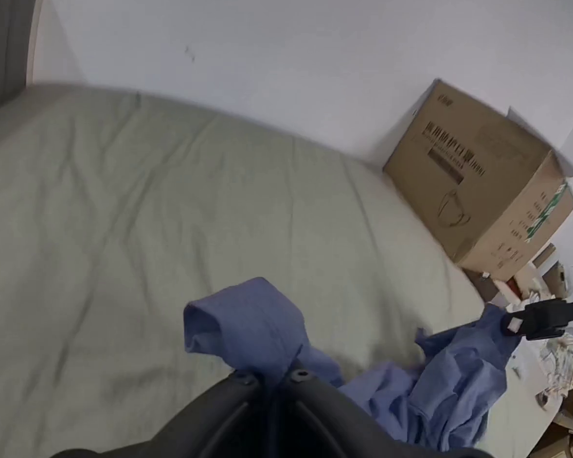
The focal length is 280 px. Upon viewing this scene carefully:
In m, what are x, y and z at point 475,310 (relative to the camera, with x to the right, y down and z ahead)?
(0.542, 0.221, 0.648)

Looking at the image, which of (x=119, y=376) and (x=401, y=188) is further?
(x=401, y=188)

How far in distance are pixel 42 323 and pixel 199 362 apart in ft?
0.612

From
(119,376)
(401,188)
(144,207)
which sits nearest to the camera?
(119,376)

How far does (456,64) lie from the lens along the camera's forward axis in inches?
36.15

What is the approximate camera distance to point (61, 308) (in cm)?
23.4

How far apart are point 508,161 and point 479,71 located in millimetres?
609

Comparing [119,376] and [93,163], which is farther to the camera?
[93,163]

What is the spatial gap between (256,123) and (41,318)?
88.3 centimetres

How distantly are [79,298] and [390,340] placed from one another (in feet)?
1.507

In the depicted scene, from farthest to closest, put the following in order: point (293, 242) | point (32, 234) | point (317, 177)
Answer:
1. point (317, 177)
2. point (293, 242)
3. point (32, 234)

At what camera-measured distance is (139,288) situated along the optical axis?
30.3cm

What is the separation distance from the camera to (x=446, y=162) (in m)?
0.907

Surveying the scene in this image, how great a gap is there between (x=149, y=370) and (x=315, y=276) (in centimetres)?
30.0

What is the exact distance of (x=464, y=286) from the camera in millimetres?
721

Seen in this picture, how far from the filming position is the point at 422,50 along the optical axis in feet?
2.867

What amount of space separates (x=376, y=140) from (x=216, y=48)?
742 millimetres

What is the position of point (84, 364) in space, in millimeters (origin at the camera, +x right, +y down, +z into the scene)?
(-203, 136, 207)

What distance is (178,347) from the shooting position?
0.896 ft

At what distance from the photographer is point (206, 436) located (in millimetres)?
56

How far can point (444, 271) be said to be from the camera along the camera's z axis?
0.721 meters

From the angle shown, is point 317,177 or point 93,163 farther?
point 317,177

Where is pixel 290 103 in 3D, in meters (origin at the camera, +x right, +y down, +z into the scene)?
(0.018, -0.464, 0.957)
